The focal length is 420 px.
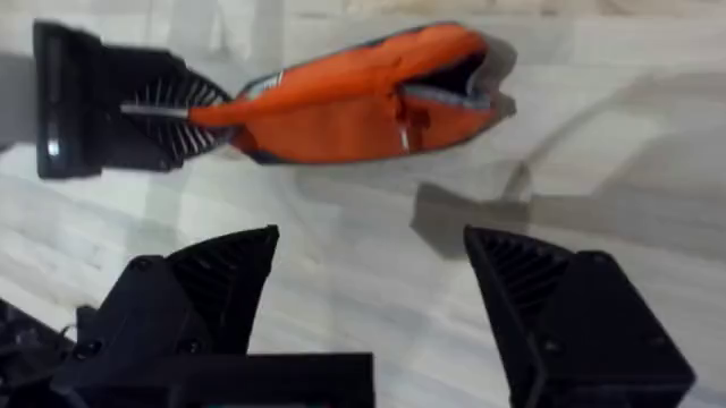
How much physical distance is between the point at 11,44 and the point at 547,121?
720mm

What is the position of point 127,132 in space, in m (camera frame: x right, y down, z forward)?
(-0.170, -0.047, 0.293)

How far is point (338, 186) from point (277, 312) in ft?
0.502

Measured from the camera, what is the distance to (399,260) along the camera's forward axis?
0.348 m

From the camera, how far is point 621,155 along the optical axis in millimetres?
265

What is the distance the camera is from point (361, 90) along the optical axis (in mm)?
241

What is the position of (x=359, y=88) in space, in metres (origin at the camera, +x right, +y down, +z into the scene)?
(-0.005, -0.063, 0.240)

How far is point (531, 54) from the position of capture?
0.281 meters

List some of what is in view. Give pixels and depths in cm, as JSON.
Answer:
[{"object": "bag", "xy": [352, 102], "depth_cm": 26.4}]

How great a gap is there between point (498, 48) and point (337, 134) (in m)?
0.128

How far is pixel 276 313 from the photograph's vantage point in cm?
42.2

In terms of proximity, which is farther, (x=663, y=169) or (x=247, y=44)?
(x=247, y=44)

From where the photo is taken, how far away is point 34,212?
24.33 inches

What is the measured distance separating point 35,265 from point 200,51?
18.76 inches

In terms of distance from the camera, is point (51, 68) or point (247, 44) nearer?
point (51, 68)

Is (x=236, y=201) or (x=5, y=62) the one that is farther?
(x=236, y=201)

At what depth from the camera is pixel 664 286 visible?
263mm

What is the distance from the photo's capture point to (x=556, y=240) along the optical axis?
28.9cm
